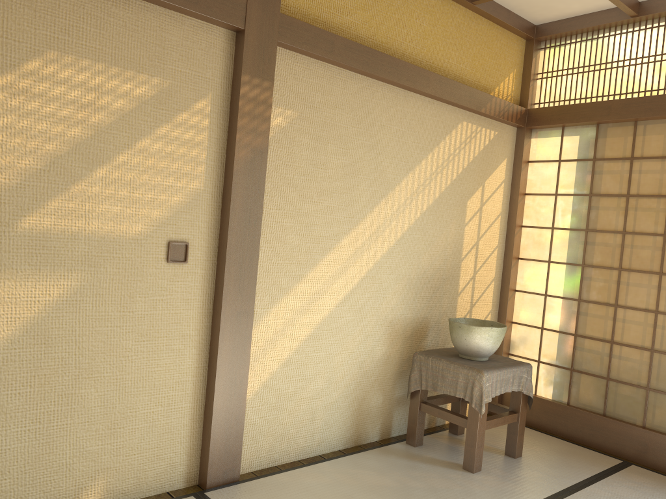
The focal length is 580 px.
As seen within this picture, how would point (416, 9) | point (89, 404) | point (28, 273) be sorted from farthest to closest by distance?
point (416, 9)
point (89, 404)
point (28, 273)

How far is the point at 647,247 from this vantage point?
12.4 feet

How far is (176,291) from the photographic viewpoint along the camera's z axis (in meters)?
2.70

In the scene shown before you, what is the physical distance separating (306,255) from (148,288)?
91cm

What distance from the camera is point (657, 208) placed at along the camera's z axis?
374cm

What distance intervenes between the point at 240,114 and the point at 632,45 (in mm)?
2821

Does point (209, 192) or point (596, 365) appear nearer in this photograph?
point (209, 192)

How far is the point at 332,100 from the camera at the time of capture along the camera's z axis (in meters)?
3.21

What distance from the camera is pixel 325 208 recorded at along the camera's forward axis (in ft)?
10.7

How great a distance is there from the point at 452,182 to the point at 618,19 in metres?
1.55

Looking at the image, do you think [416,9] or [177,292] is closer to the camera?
[177,292]

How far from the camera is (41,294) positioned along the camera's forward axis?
2.32 meters

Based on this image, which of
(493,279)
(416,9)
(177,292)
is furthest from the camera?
(493,279)

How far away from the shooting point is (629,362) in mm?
3825

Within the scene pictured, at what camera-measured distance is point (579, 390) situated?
13.3 feet

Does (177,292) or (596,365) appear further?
(596,365)

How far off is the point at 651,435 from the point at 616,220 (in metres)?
1.41

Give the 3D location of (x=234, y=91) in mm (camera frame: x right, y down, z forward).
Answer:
(-475, -763, 2778)

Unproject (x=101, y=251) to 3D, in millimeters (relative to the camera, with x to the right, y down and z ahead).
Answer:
(-986, 10, 2460)

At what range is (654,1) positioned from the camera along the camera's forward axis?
12.2 feet

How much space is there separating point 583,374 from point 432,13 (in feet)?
8.75

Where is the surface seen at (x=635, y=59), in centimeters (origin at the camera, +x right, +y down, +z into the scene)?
(204, -128, 388)

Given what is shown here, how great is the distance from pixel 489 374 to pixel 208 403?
5.15ft
